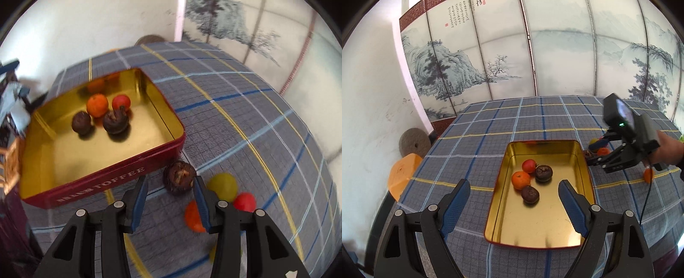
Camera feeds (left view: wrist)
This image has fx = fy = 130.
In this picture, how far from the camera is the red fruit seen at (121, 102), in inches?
7.4 in
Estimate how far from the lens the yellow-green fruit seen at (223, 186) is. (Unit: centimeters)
12.6 cm
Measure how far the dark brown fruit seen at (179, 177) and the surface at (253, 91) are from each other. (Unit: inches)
12.9 in
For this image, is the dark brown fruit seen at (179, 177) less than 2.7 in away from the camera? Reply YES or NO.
NO
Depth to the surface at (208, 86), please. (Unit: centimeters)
27.0 cm
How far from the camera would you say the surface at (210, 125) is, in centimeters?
20.7 cm
